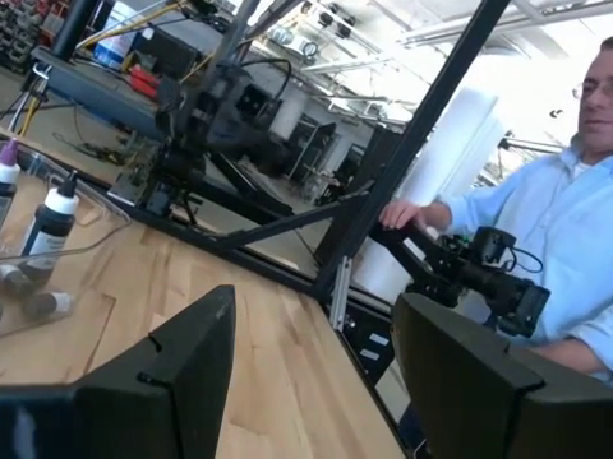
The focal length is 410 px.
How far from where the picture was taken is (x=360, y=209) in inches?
26.43

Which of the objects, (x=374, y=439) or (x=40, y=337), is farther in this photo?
(x=374, y=439)

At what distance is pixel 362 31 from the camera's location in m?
3.810

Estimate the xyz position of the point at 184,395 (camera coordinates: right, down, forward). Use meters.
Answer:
(-0.019, 0.026, 0.063)

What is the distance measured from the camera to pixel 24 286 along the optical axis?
1.034 ft

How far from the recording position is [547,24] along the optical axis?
3.199 metres

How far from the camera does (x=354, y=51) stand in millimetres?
3889

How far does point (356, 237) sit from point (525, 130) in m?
3.583

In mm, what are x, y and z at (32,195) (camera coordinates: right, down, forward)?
(-299, -37, 431)

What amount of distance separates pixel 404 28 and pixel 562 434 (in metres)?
4.219

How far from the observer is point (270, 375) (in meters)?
0.393

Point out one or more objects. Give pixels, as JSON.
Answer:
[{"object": "light blue shirt", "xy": [584, 242]}]

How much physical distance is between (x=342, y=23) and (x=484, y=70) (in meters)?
1.306

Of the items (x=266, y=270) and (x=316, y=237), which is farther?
(x=316, y=237)

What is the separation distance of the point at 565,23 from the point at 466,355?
392.7 cm

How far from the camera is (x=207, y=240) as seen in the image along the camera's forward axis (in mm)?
578

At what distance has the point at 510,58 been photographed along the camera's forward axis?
3550mm

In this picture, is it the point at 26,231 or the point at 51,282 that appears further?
the point at 26,231
